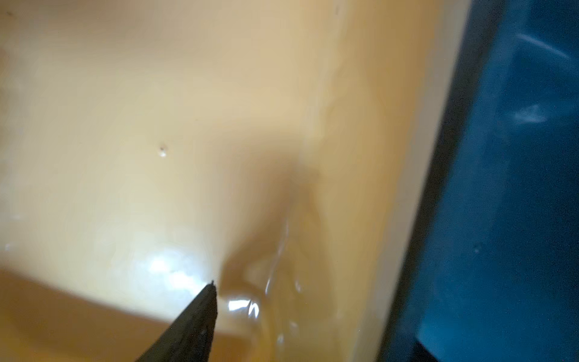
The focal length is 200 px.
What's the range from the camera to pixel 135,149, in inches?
Roughly 3.8in.
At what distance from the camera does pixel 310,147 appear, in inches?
Roughly 3.9in.
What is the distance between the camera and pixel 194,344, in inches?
Roughly 2.9in.
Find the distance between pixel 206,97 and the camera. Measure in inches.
Roughly 3.8in.
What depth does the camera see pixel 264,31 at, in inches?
Roughly 3.7in.
